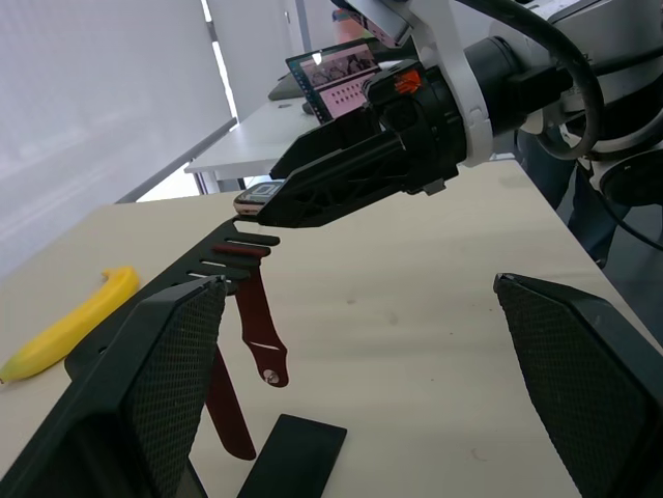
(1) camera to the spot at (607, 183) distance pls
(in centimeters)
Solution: 24.8
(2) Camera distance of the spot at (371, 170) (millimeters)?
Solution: 186
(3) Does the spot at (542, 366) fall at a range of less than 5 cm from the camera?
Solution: nope
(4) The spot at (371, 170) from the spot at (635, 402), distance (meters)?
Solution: 0.143
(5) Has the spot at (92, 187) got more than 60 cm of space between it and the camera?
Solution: yep
